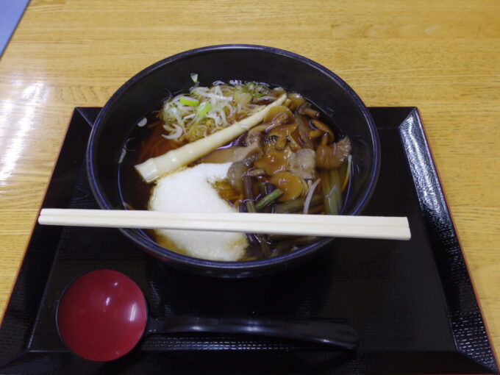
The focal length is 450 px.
Check the length of the bamboo shoot slice near (x=200, y=145).
(A) 54.0 cm
(B) 115.9 cm
(C) 25.1 cm
(D) 11.7 cm
Answer: D
The wooden chopstick near (x=235, y=223) — depth?
(A) 23.0 cm
(B) 39.2 cm
Answer: A
Tell me how long the wooden chopstick near (x=235, y=223) is, end to end.
(A) 38.3 cm
(B) 18.8 cm
(C) 78.3 cm
Answer: B
Report the point-to-point distance between the wooden chopstick near (x=235, y=223) and the bamboo shoot slice near (x=200, y=145).
(A) 10.9 cm
(B) 16.6 cm
Answer: A
Estimate the actual length of the black plastic spoon near (x=127, y=320).
(A) 37.1 cm
(B) 7.8 cm
(C) 81.1 cm
(D) 17.0 cm
Answer: D
Grasp planning: width of the bamboo shoot slice near (x=200, y=145), in centimeters?
Answer: 1.1 cm
